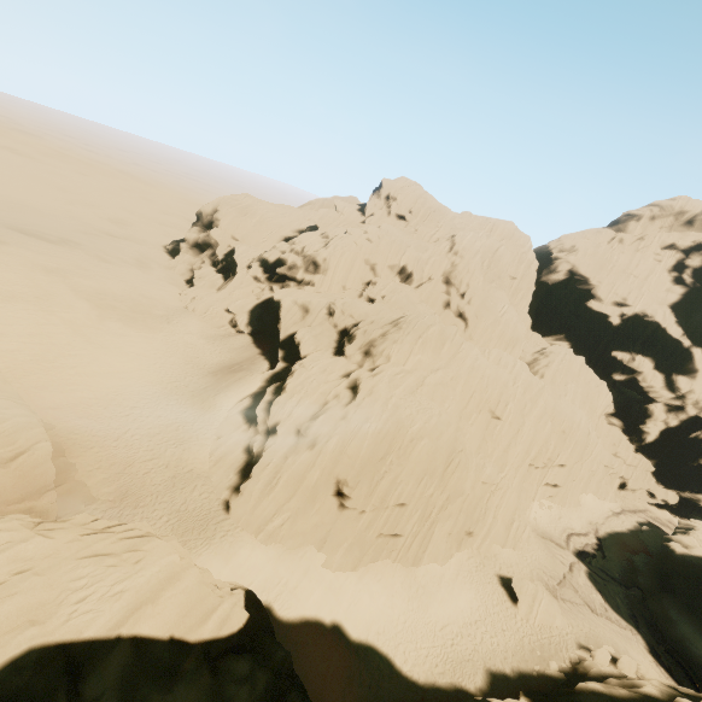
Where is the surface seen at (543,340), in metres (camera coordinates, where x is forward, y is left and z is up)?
(62.52, -31.11, 1.61)

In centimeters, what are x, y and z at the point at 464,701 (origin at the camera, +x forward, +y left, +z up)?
(1931, -587, -1805)

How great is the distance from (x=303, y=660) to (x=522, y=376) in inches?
1366

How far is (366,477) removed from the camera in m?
26.2

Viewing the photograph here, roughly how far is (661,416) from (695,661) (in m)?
30.7

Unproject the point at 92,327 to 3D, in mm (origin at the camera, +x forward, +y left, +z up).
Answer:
(36805, 24617, 2208)

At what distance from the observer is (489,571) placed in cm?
3238

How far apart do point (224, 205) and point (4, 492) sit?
6157 centimetres

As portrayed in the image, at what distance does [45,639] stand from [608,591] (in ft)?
143

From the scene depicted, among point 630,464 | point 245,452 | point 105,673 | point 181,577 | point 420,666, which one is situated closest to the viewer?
point 105,673

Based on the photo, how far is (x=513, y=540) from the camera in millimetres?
36068

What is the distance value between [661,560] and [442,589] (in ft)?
82.4

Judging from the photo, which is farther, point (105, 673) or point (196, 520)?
point (196, 520)

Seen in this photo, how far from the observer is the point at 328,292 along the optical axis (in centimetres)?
5133

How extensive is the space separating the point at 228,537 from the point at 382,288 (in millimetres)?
34305

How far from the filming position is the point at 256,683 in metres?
10.6

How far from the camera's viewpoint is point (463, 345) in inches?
1597

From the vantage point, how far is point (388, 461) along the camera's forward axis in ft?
88.3

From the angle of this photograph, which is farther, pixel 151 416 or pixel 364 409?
pixel 151 416

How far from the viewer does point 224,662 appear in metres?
10.7

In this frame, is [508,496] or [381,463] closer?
[381,463]

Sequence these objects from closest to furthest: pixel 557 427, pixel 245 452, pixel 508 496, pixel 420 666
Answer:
1. pixel 420 666
2. pixel 245 452
3. pixel 508 496
4. pixel 557 427

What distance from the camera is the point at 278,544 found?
24564 millimetres
